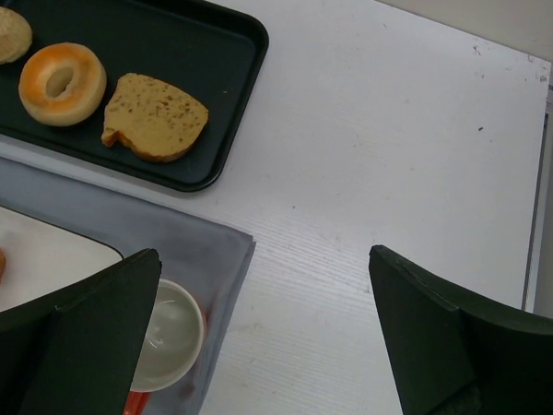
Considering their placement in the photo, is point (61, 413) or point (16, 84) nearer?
point (61, 413)

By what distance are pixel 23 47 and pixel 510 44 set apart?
61.5 centimetres

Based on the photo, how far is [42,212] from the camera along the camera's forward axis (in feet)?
1.225

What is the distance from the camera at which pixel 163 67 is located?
0.440 metres

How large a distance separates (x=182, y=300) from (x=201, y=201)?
14.4 cm

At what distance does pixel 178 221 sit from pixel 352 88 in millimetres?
270

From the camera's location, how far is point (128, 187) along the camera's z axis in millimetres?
401

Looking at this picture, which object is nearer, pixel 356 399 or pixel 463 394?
pixel 463 394

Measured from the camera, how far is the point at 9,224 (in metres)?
0.358

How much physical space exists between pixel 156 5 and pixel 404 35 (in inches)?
12.84

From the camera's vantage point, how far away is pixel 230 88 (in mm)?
443

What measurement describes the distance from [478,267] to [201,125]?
0.355 m

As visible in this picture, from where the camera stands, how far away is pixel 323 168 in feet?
1.406

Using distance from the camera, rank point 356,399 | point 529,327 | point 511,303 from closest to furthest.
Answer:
point 529,327
point 356,399
point 511,303

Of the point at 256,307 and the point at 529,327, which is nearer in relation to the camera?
the point at 529,327

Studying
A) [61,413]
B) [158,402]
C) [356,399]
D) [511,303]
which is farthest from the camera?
[511,303]

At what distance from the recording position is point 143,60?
440 mm

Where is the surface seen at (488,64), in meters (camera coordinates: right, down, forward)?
(0.286, -0.194, 0.488)

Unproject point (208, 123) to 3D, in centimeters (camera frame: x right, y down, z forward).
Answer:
(-7.9, -9.9, 42.8)

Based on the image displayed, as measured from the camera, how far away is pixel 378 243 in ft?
1.353

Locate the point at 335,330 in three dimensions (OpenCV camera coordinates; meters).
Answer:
(0.062, 0.130, 0.383)

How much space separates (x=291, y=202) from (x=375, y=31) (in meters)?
0.265

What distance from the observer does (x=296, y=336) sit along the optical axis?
378mm
